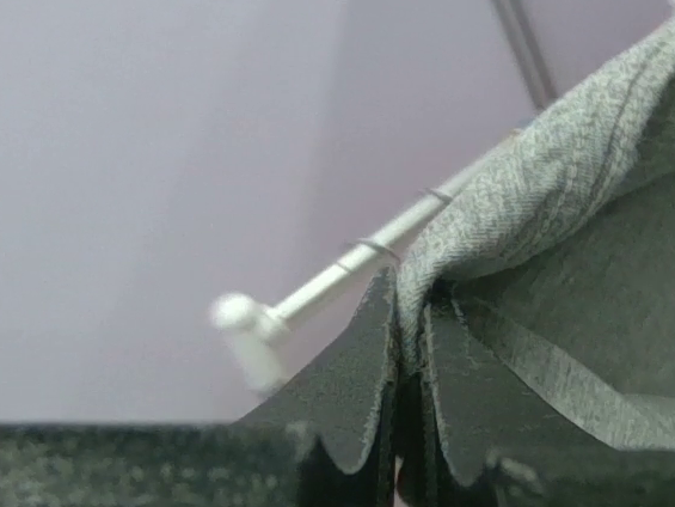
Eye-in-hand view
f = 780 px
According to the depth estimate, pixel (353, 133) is 0.905 m from the camera.
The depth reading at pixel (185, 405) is 0.782 m.
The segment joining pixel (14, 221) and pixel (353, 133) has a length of 0.381 m.
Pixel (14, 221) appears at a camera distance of 0.687 m.
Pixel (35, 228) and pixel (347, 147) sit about 0.352 m from each other.
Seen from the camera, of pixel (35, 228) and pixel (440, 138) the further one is pixel (440, 138).
